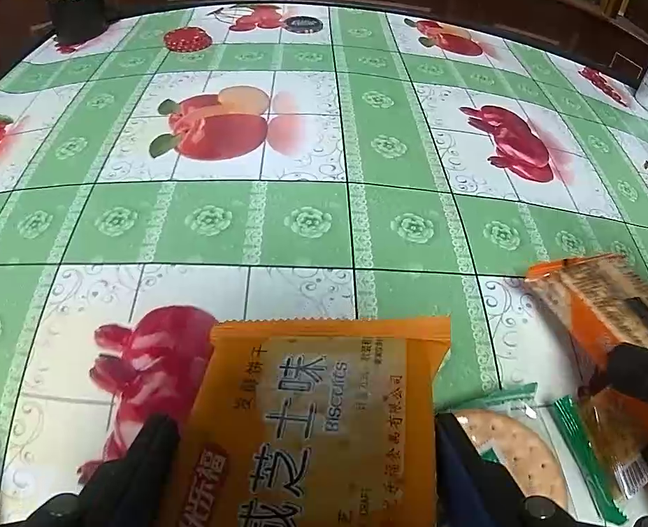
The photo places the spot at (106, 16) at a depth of thirty-six centimetres.
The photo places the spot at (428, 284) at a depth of nineteen centimetres.
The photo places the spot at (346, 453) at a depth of ten centimetres.
